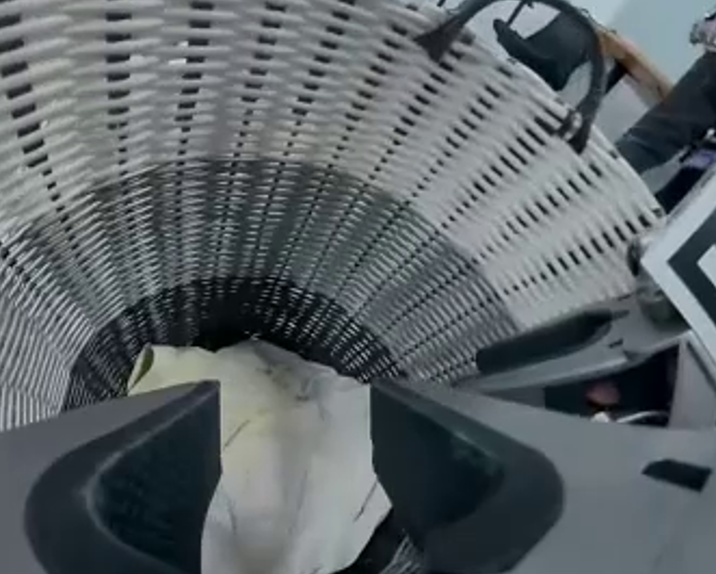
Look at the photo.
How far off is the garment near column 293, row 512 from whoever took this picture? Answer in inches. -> 11.6 in
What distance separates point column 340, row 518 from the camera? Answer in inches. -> 12.3 in
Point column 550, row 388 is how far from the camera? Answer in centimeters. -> 13.9 cm
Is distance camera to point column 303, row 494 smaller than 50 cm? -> yes
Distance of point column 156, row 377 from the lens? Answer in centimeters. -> 28.8 cm
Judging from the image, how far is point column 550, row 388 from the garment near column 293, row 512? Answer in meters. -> 0.275 m
